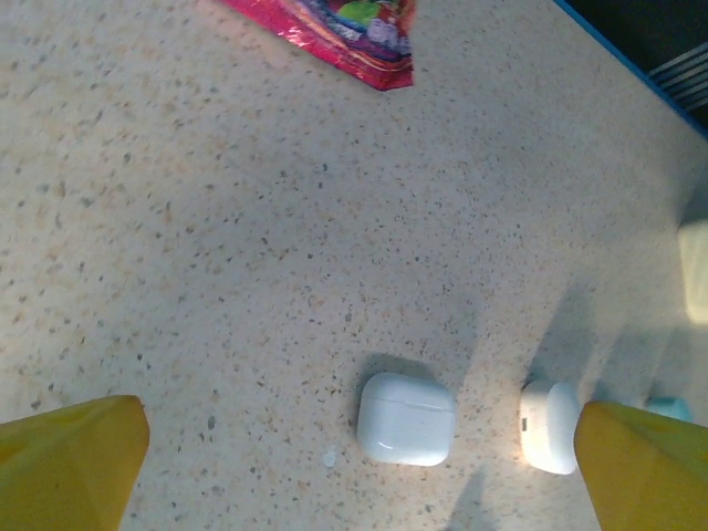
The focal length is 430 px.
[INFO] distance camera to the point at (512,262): 32 centimetres
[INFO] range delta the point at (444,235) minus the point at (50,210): 12 centimetres
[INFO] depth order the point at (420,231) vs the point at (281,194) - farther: the point at (420,231)
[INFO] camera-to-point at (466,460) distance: 26 centimetres
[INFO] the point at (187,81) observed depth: 20 centimetres
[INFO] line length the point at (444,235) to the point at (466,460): 14 centimetres
